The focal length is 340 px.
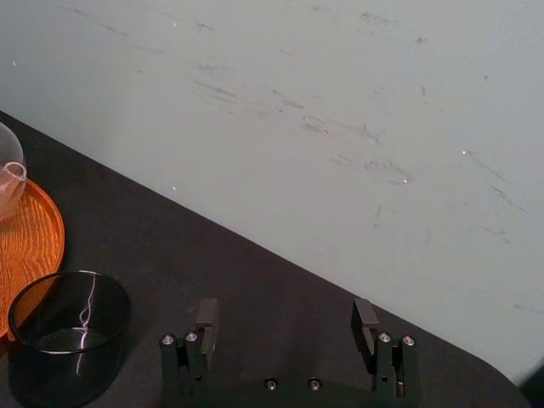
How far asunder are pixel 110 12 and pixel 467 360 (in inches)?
23.67

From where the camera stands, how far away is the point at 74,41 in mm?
438

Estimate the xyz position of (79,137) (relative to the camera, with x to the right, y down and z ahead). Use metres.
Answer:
(-0.285, -0.106, 0.487)

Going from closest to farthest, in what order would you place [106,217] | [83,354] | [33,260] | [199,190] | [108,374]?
[83,354] < [108,374] < [33,260] < [106,217] < [199,190]

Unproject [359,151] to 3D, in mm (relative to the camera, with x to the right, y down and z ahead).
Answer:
(96, -65, 377)

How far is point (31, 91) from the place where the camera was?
1.593 feet

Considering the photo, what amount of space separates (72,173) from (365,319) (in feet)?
1.390

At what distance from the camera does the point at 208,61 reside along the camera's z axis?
0.395 m

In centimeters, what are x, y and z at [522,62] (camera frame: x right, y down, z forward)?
(22.7, -13.4, 30.3)

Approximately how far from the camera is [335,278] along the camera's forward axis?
0.438 m

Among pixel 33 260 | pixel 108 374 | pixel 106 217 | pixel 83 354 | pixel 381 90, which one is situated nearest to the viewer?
pixel 83 354

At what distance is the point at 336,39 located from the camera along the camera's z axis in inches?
13.63

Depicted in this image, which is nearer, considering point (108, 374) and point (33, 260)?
point (108, 374)

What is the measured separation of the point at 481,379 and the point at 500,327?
6.7cm

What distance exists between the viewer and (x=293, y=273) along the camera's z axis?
41.9 cm

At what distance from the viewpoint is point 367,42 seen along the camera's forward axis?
0.338 metres

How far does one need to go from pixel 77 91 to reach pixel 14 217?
22.2 cm

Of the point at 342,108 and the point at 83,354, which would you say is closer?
the point at 83,354

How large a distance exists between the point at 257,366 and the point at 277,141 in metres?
0.247

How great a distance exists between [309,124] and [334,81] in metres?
0.053

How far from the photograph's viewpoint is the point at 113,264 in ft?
1.063

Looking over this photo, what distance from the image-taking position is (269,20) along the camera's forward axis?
0.360m

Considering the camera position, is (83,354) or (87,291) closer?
(83,354)
